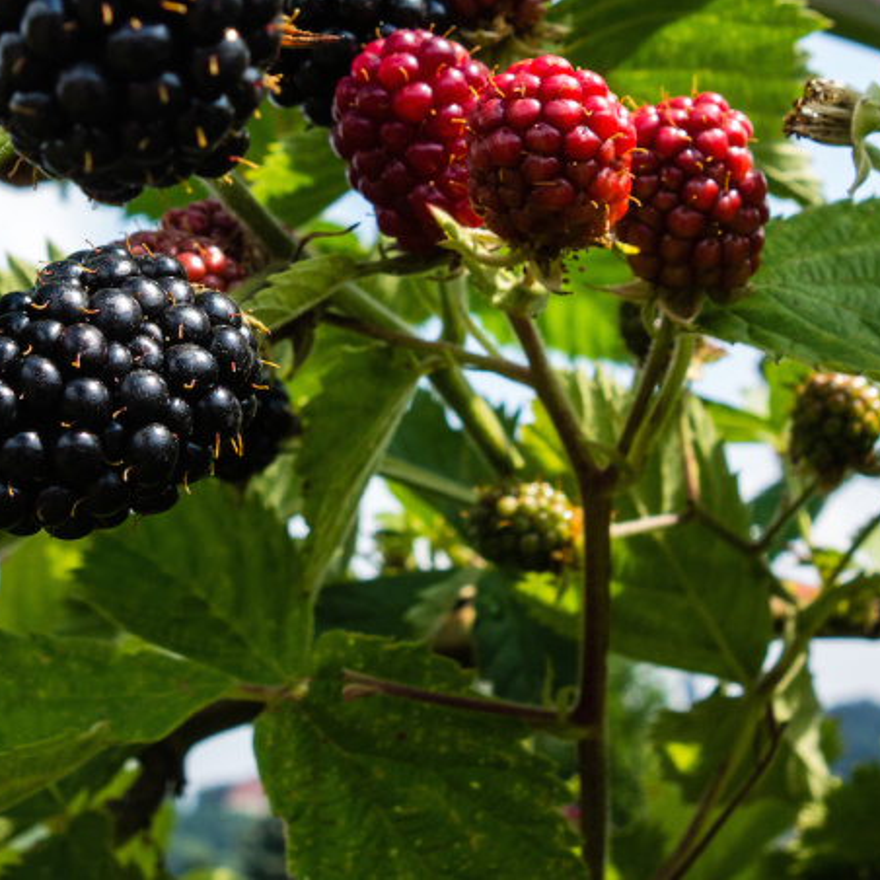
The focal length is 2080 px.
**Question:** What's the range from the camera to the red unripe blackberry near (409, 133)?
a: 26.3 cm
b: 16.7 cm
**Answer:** b

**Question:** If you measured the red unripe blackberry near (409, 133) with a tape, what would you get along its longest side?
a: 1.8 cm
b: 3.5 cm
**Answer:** a

